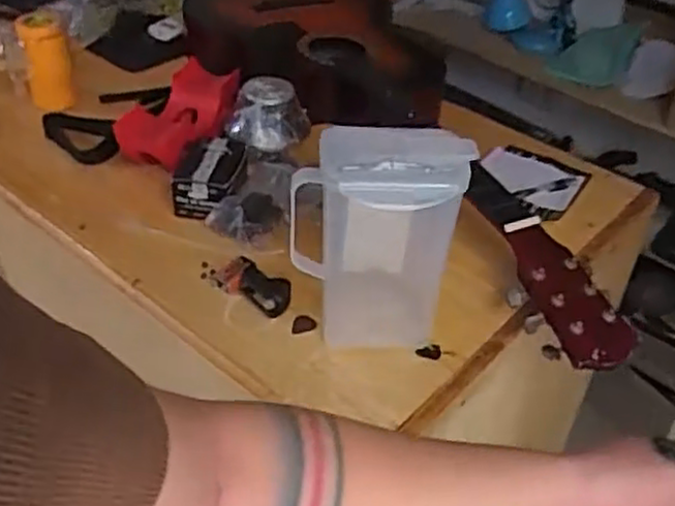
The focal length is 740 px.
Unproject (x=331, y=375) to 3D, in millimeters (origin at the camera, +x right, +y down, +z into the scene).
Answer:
(-4, 118, 727)

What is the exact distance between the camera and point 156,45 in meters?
1.291

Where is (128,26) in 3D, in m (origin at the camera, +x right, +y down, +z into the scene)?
(-0.353, -0.388, 1.278)

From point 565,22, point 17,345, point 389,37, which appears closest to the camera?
point 17,345

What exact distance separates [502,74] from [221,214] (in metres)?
1.244

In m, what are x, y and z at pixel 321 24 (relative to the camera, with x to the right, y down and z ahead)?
(-0.023, -0.370, 1.187)

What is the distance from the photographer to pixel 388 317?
2.599 feet

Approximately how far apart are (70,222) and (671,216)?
1.517 metres

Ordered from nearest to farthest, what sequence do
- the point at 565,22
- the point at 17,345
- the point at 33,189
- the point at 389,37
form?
the point at 17,345, the point at 33,189, the point at 389,37, the point at 565,22

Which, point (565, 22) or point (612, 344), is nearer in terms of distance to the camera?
point (612, 344)

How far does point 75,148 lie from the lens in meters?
1.023

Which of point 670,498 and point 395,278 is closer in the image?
point 670,498

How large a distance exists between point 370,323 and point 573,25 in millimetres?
1367

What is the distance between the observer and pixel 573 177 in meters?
1.014

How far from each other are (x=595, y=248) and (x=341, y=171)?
17.54 inches

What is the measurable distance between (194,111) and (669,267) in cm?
134.8

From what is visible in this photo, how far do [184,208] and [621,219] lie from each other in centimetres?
57.3

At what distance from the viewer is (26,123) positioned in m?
1.074

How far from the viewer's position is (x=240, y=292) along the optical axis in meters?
0.803

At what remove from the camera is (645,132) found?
1.874m

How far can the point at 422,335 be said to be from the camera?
791mm

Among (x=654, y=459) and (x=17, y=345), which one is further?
(x=654, y=459)

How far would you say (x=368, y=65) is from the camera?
3.463ft
